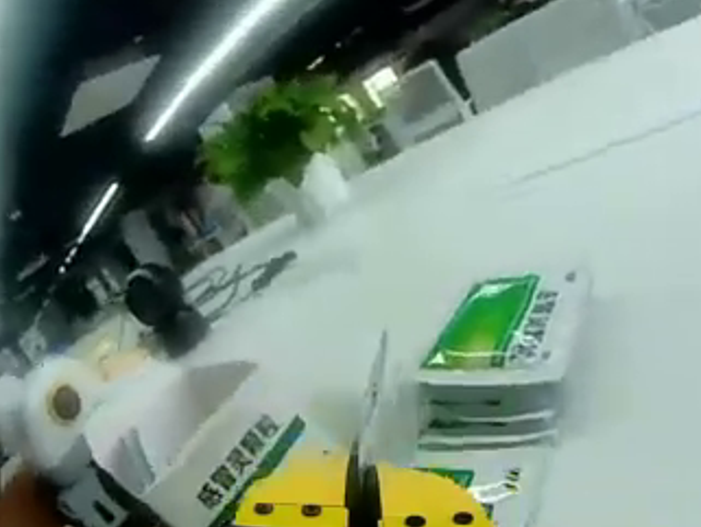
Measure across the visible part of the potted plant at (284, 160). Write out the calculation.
True span ≈ 30.4 cm
Opposite edges: (238, 200), (352, 104)
Span in the image = √((352 − 238)² + (200 − 104)²) = 149 px
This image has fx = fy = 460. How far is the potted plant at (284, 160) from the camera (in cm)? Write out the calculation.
Depth = focal length × true span / span in the image = 460 × 30.4 / 149 = 93.9 cm
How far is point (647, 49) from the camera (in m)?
0.67
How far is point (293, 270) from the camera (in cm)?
70.1
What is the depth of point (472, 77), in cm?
112.4
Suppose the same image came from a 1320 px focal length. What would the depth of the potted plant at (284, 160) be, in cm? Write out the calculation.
Depth = focal length × true span / span in the image = 1320 × 30.4 / 149 = 269.3 cm
